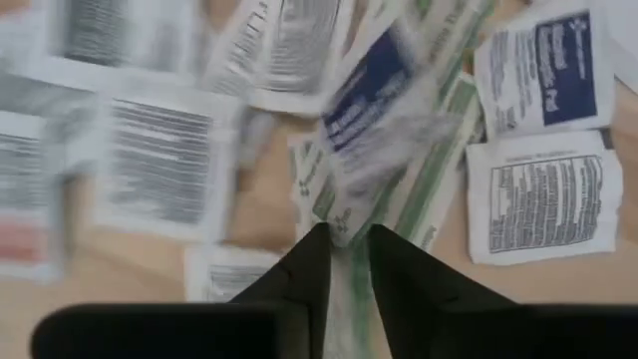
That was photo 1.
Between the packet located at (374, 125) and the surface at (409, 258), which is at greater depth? the packet located at (374, 125)
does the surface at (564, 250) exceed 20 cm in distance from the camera no
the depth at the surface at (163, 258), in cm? ~12.2 cm
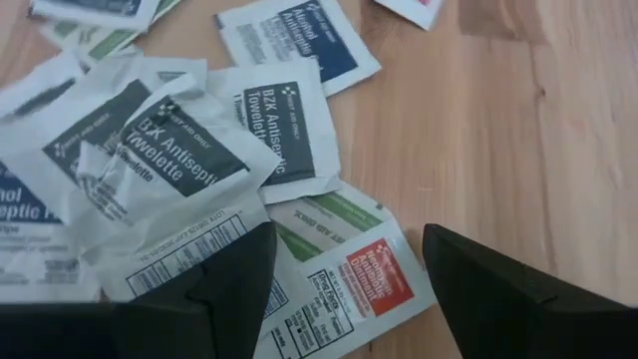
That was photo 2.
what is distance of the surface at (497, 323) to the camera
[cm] ~6.9 cm
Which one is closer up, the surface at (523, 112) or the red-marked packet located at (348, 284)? the red-marked packet located at (348, 284)
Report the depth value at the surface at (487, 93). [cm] ~12.9 cm
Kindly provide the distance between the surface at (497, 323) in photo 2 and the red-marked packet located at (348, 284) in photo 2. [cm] ~4.8 cm
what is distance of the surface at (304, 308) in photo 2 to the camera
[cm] ~10.4 cm
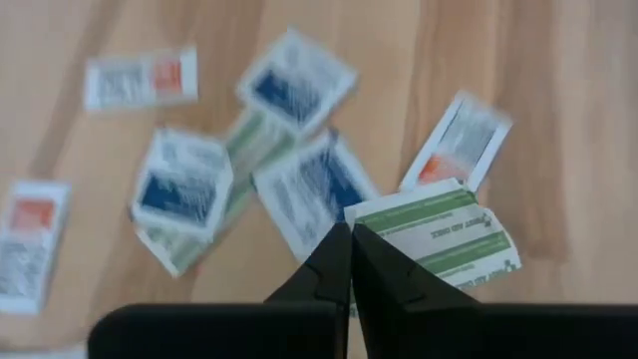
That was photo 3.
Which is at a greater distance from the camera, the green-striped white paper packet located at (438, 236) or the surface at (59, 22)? the surface at (59, 22)
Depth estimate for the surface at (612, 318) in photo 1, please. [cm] ~3.5 cm
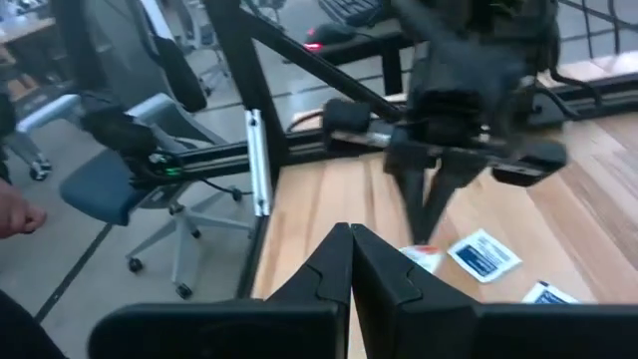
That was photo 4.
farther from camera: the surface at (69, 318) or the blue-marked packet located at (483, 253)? the surface at (69, 318)
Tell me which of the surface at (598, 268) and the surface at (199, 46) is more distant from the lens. the surface at (199, 46)
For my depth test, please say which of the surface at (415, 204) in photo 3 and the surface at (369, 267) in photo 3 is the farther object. the surface at (415, 204) in photo 3
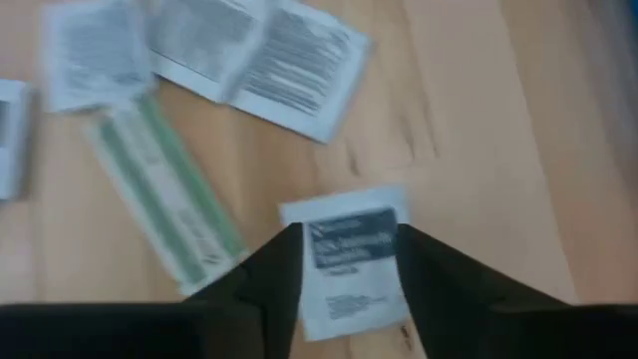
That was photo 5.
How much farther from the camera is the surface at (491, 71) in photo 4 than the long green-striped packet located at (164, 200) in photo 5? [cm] 6.0 cm
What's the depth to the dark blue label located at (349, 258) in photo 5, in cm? ~14.2 cm
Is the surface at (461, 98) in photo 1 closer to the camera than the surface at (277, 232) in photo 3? yes
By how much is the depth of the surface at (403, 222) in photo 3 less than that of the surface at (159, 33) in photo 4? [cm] 104.5 cm
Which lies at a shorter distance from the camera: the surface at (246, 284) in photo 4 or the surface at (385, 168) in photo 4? the surface at (385, 168) in photo 4
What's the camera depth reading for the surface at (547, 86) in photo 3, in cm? ~16.7 cm
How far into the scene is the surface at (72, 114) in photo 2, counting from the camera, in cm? ~10.0 cm
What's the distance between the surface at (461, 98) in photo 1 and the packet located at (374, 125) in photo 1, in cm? ~3.3 cm
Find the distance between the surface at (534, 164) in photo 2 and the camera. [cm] ~12.3 cm
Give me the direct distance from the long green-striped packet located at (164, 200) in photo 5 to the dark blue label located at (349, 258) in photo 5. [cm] ~8.6 cm
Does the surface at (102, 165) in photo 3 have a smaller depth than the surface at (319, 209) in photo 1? no
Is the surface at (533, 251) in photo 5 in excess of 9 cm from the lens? yes
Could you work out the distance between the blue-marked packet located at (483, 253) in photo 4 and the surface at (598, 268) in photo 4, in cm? ~9.2 cm
